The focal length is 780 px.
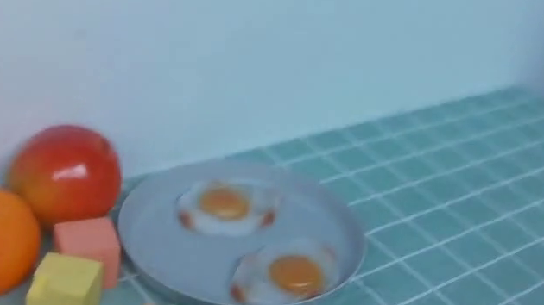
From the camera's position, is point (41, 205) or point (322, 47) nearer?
point (41, 205)

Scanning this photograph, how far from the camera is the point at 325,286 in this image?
58.1 cm

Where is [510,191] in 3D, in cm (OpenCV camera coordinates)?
(24.4, 4.1, 78.0)

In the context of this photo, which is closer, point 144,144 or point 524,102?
point 144,144

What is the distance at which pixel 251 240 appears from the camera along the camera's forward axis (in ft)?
2.040

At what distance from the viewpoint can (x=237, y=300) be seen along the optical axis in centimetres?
55.8

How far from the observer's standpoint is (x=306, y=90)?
2.455 ft

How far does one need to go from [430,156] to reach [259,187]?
22.5 cm

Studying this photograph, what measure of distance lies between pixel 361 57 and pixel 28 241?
14.70 inches

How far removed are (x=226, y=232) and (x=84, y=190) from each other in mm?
117

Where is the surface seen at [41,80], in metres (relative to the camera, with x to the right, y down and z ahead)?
(-0.165, -0.053, 0.586)

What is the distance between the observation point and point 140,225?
2.013 feet

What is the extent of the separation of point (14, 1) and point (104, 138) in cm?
11.8

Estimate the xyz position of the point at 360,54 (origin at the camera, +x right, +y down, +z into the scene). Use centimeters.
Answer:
(8.7, -9.7, 76.6)

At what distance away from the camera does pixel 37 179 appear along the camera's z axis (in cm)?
55.9

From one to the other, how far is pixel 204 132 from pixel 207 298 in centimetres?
18.6

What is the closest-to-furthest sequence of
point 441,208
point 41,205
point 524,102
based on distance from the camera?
point 41,205 < point 441,208 < point 524,102

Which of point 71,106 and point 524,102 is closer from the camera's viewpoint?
point 71,106

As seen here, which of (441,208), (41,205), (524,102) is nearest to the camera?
(41,205)

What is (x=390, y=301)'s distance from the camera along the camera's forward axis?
0.601 m

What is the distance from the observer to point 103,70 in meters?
0.610

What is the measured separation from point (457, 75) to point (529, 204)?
0.614 feet

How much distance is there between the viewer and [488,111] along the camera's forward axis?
37.41 inches
